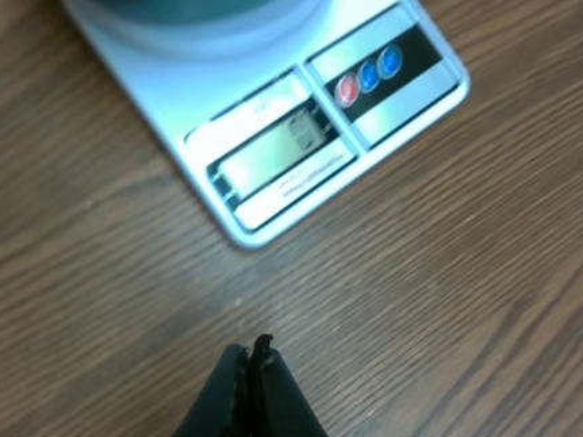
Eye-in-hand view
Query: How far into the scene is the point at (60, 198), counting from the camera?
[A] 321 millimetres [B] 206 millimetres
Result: [B] 206 millimetres
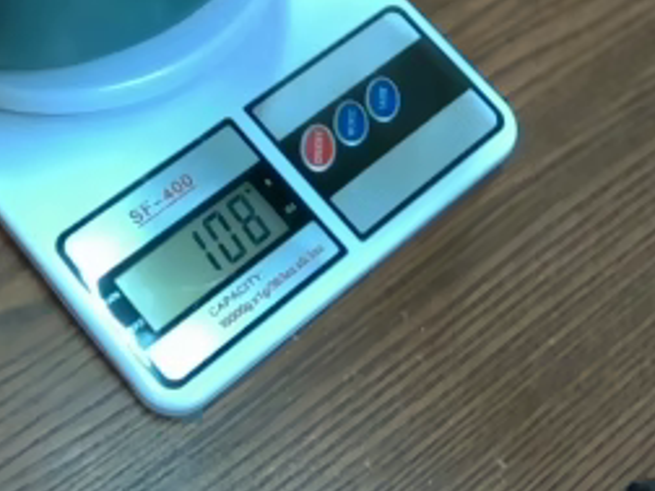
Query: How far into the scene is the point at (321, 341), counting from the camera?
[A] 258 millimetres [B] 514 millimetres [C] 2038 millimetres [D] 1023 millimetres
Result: [A] 258 millimetres
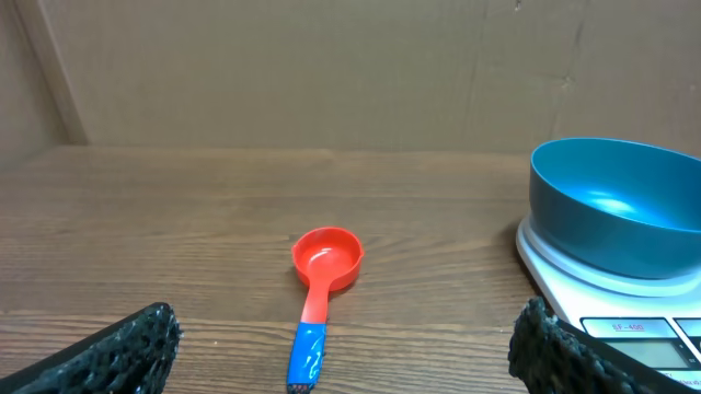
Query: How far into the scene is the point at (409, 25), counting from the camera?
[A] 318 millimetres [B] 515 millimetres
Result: [B] 515 millimetres
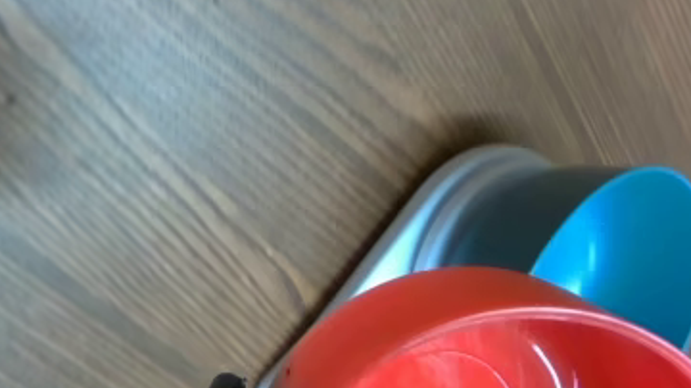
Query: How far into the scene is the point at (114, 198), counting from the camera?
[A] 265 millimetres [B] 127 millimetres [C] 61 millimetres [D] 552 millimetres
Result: [A] 265 millimetres
